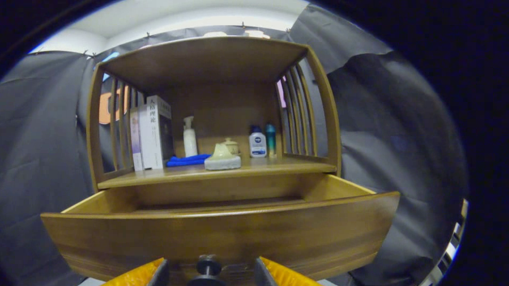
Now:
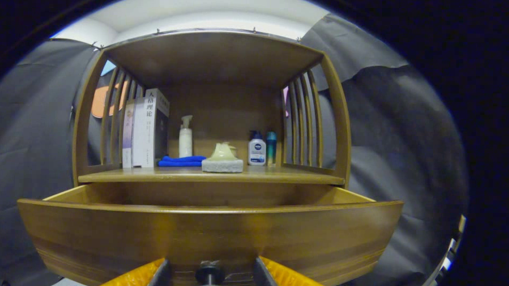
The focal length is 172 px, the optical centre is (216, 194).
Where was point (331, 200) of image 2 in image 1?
[326, 188]
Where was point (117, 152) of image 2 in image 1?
[127, 157]
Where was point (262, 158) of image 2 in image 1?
[263, 150]
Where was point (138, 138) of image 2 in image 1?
[146, 143]
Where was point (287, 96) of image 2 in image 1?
[281, 89]
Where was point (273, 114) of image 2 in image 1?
[270, 108]
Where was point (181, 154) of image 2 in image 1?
[187, 153]
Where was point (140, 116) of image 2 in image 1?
[145, 122]
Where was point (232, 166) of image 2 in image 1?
[231, 164]
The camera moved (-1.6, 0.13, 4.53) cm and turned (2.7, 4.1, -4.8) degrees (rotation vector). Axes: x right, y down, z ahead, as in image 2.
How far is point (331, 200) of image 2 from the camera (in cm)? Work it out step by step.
In image 1: (326, 188)
Lens distortion: too large to triangulate
Depth by eye: about 27.8 cm
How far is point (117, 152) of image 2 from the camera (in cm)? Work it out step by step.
In image 1: (127, 157)
Lens distortion: too large to triangulate
Depth by eye: about 42.0 cm
